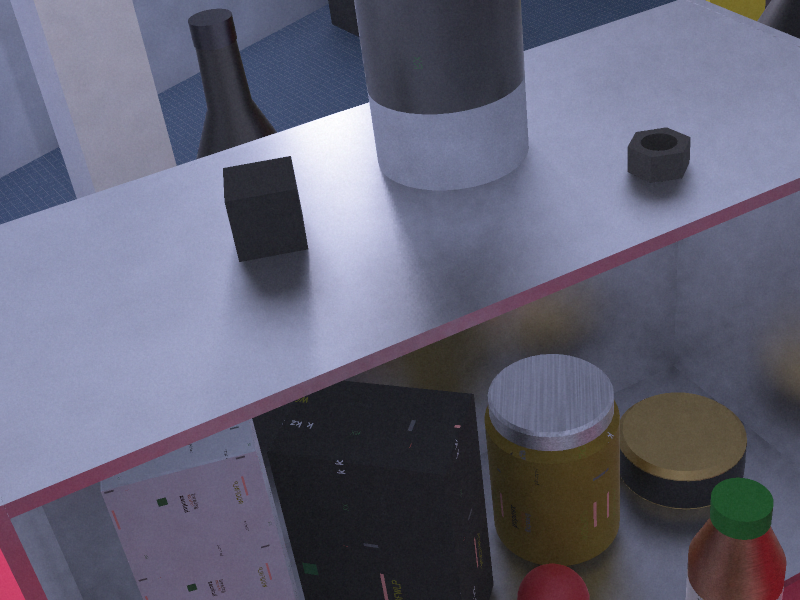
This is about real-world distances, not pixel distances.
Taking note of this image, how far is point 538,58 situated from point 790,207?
0.580 feet

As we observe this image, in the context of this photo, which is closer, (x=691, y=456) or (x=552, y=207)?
(x=552, y=207)

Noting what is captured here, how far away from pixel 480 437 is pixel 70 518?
286 mm

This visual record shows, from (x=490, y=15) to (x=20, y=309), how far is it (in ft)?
0.80

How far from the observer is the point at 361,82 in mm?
3505

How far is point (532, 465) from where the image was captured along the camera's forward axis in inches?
25.28

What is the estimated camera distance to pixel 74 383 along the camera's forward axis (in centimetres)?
43.2

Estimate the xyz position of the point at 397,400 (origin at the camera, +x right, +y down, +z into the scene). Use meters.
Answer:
(-0.001, 0.055, 0.600)

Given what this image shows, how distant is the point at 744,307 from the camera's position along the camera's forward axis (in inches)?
28.78

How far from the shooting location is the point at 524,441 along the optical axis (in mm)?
638

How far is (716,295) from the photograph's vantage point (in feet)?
2.48

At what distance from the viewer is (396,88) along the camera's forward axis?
49.6 cm

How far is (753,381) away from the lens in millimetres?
752

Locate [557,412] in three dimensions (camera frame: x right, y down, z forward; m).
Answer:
(0.093, 0.066, 0.643)

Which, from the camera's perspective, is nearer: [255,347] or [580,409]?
[255,347]

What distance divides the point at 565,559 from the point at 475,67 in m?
0.34

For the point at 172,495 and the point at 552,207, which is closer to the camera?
the point at 172,495
